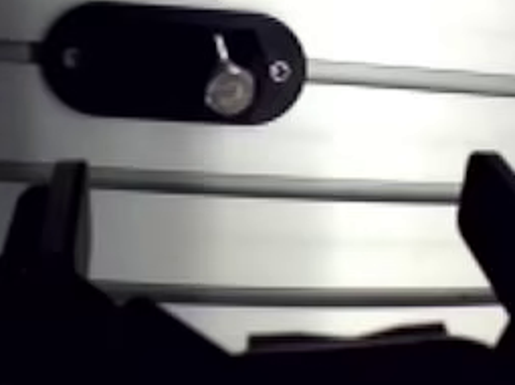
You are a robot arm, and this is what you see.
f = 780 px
Q1. Is the black oval holder more than 100 millimeters wide, edge to edge?
A1. no

Q2. Along the viewing direction, how far away is the silvery bolt?
A2. approx. 263 millimeters

